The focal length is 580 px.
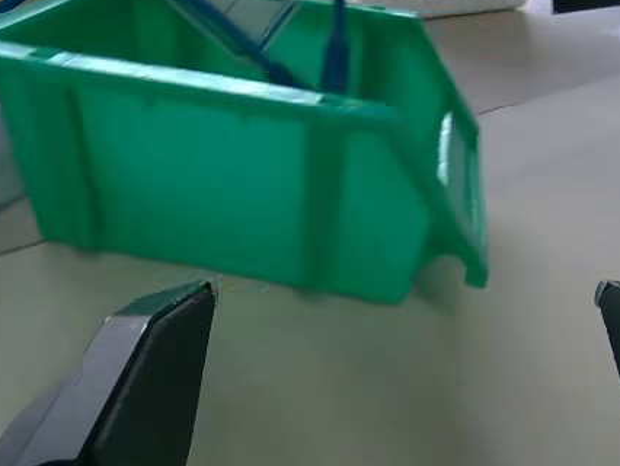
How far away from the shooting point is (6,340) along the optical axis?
19.0 cm

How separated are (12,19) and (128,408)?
181mm

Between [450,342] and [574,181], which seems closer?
[450,342]

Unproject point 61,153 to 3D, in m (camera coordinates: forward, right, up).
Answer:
(0.201, -0.082, 0.026)

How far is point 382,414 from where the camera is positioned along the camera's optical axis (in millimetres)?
171

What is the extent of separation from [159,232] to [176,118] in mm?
48

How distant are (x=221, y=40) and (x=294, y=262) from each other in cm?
11.9

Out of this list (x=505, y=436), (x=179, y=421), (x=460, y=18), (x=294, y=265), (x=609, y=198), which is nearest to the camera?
(x=179, y=421)

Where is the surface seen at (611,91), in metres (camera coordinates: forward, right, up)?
(0.405, 0.219, 0.104)

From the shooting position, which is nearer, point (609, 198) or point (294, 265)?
point (294, 265)

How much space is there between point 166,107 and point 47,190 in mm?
62

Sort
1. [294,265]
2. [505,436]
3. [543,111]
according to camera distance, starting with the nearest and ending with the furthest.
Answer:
[505,436] < [294,265] < [543,111]

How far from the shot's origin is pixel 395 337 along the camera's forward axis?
0.649ft

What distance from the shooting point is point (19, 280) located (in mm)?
212

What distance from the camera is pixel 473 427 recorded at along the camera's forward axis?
168 mm

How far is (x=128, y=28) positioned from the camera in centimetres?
26.3

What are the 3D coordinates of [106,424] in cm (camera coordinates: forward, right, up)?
(6.4, -2.2, -2.1)

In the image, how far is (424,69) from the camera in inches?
9.99

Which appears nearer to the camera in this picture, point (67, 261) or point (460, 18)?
point (67, 261)

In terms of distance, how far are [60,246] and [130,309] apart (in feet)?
0.516

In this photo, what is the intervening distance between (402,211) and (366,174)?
18 millimetres

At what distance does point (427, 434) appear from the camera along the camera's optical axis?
0.165 metres

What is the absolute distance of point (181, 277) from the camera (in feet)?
0.712
